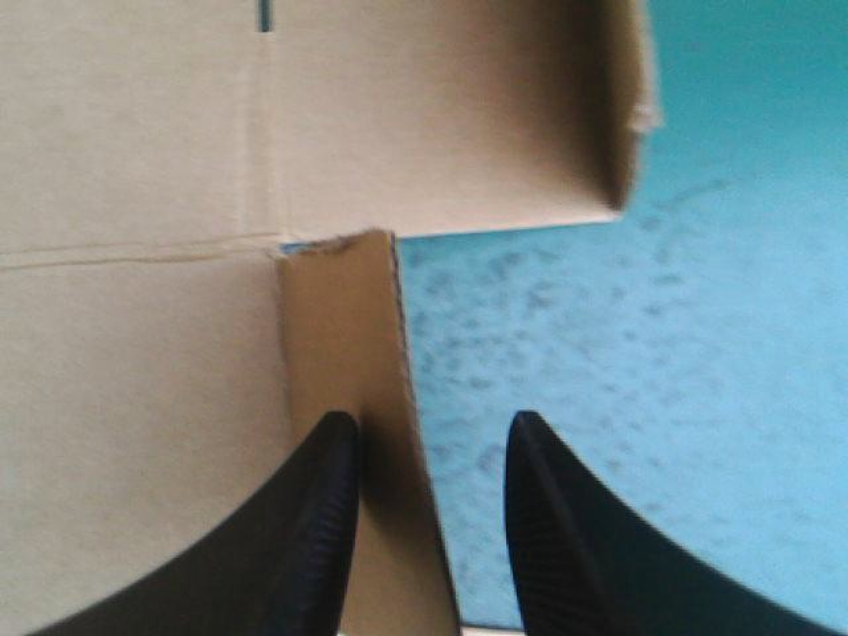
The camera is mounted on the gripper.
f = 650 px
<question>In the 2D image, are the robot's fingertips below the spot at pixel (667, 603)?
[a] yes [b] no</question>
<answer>[b] no</answer>
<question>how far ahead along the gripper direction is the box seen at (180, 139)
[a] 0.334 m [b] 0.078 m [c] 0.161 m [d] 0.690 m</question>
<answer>[b] 0.078 m</answer>
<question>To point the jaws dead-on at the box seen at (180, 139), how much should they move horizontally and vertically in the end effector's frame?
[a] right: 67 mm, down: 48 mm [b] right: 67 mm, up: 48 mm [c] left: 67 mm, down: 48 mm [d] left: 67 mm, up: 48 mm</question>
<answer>[d] left: 67 mm, up: 48 mm</answer>
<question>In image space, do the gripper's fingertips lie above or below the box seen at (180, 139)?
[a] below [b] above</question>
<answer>[a] below</answer>
